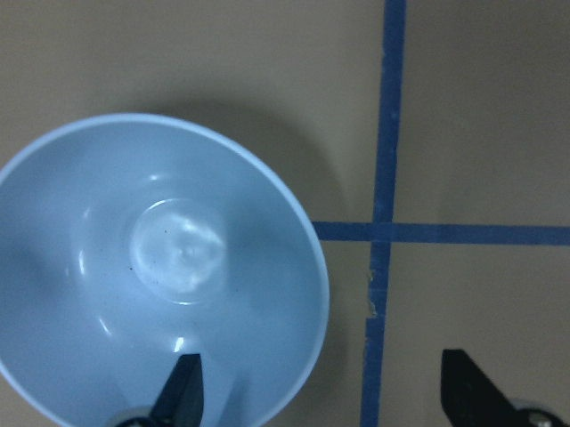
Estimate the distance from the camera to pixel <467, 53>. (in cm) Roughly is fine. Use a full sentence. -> The depth of pixel <467, 53> is 19 centimetres.
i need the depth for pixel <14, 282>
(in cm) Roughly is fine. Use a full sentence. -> Pixel <14, 282> has a depth from the camera of 18 centimetres.
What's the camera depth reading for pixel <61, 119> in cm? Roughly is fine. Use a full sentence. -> The distance between the camera and pixel <61, 119> comes out to 19 centimetres.
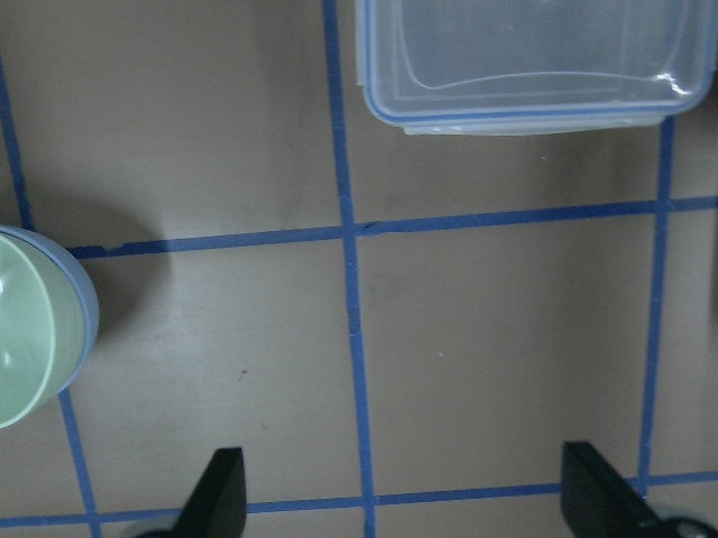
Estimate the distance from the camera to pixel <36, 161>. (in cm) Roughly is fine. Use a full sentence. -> The depth of pixel <36, 161> is 39 centimetres.
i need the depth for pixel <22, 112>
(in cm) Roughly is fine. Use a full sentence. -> Pixel <22, 112> has a depth from the camera of 38 centimetres.
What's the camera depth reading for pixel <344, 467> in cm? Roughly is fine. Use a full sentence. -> The distance between the camera and pixel <344, 467> comes out to 45 centimetres.
